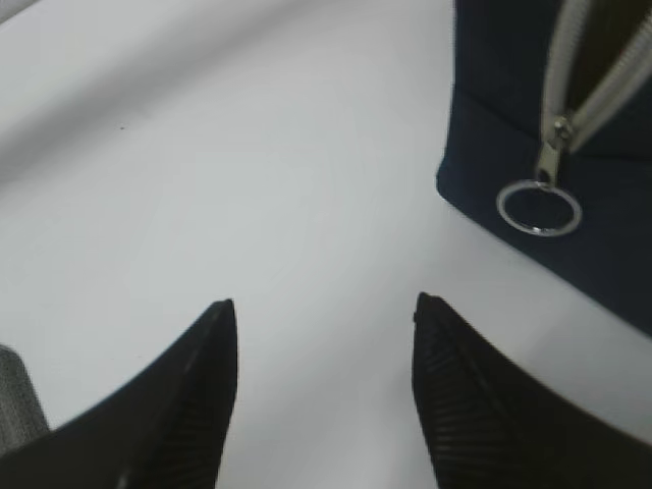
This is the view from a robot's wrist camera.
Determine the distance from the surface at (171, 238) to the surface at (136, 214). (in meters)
approximately 0.043 m

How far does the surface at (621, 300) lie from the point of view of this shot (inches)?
approximately 8.3 in

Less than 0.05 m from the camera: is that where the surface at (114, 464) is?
nope

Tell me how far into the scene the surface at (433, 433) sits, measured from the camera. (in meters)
approximately 0.105 m

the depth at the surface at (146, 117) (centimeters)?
approximately 42.1 cm

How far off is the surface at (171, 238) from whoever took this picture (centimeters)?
approximately 33.0 cm

